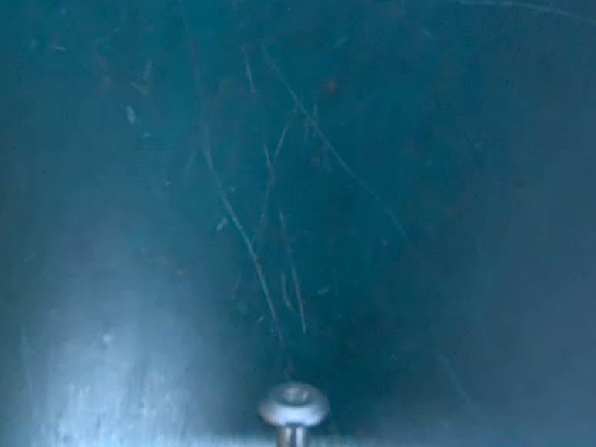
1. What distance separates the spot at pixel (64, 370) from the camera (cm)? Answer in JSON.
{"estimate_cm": 12.4}
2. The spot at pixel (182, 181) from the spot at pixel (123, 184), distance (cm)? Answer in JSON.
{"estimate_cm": 1.4}
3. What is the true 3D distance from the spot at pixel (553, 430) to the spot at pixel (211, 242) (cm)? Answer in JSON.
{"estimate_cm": 9.4}
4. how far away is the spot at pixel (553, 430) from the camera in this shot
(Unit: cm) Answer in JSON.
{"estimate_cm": 13.2}
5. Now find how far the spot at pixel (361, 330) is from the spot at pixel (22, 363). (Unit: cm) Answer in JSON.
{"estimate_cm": 8.3}
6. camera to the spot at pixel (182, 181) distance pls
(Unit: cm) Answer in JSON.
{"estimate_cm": 12.2}
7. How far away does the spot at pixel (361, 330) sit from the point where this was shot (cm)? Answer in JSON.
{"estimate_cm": 12.7}
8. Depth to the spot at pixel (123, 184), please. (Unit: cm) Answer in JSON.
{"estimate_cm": 12.1}
